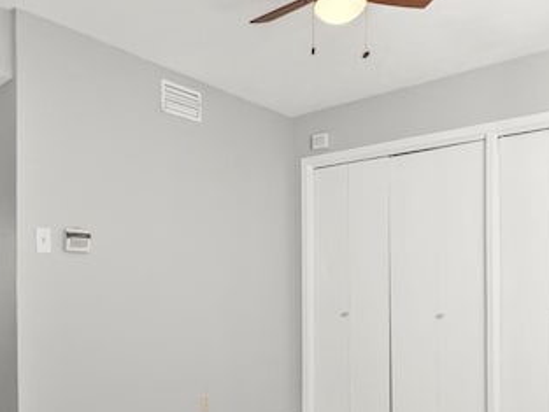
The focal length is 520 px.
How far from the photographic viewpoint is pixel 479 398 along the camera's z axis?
12.0 feet

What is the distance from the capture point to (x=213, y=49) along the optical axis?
3273 mm

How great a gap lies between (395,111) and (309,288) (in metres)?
1.50

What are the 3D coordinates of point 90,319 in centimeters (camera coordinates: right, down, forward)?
(-103, 64, 276)

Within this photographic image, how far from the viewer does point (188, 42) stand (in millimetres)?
3150

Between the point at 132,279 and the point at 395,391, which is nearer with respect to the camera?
the point at 132,279

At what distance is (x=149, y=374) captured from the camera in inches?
122

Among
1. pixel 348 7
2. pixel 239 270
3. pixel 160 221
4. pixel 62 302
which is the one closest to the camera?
pixel 348 7

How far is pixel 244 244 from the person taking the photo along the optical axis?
13.1 feet

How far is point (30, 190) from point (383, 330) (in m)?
2.76

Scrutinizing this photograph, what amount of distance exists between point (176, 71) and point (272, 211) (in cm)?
138

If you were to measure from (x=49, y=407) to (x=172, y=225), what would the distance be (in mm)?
1368

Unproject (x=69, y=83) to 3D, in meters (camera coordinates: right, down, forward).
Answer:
(-1.14, -0.68, 2.81)

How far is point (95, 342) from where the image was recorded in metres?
2.77

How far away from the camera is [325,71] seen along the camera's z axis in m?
3.71

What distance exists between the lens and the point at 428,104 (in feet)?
13.2

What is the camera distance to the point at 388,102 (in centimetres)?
419

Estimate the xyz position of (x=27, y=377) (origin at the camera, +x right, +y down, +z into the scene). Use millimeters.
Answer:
(-1252, 869, 2412)

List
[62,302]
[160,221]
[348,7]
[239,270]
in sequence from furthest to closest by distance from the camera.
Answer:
[239,270] > [160,221] > [62,302] > [348,7]

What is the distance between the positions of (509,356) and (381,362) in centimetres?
85

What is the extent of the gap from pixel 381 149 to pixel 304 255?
1.01 metres

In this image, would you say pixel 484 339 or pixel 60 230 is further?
pixel 484 339

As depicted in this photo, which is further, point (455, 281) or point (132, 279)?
point (455, 281)
